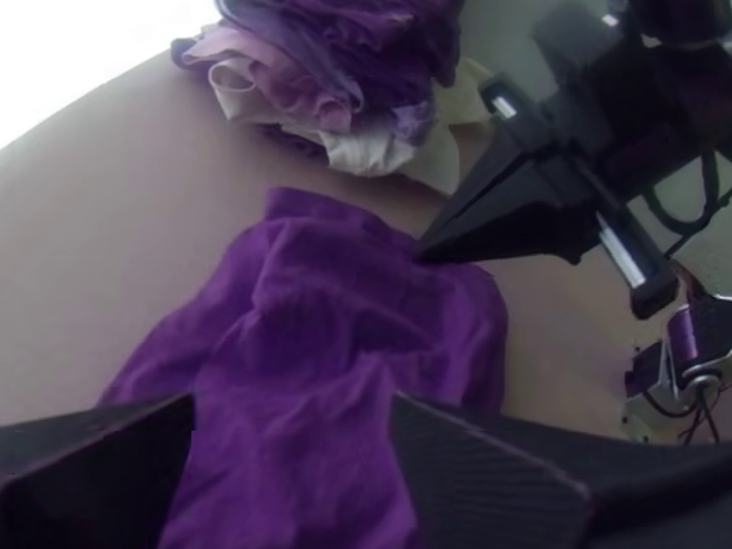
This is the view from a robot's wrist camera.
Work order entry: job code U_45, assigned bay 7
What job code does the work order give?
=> The job code is U_45.
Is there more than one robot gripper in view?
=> Yes, another gripper can be seen besides the one at the bottom edge.
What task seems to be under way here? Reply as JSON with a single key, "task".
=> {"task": "handling cloth, possibly folding or flattening it"}
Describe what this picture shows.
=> A black robot gripper touches a spread-out purple cloth on a pale surface, with a pile of purple, pink and white fabric behind it and another gripper's dark jaws at the bottom edge.
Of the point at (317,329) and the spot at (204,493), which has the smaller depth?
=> the spot at (204,493)
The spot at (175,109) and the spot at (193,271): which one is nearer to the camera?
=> the spot at (193,271)
